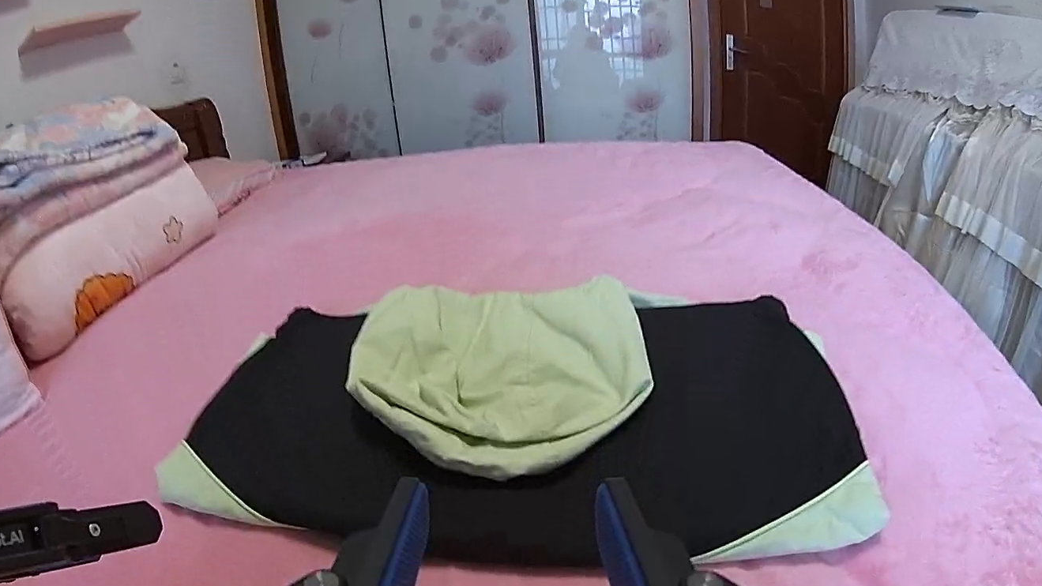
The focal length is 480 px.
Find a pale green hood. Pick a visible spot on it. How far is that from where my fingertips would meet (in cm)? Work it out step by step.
Where the fingertips would meet: at (515, 497), depth ≈ 12.9 cm
Pale green hood: at (502, 374), depth ≈ 39.5 cm
Ahead = object depth - fingertip depth = 39.5 - 12.9 = 26.6 cm
Right of the fingertips ≈ -0.8 cm
Down from the fingertips ≈ -2.8 cm
Straight-line distance = √(ahead² + right² + down²) = √(26.6² + (-0.8)² + (-2.8)²) = 26.8 cm
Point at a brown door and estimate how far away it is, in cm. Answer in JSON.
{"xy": [771, 27], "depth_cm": 196.0}
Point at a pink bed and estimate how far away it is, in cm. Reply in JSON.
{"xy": [747, 232], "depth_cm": 68.1}
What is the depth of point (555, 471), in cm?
31.6
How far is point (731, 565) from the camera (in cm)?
25.2
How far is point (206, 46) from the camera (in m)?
1.50
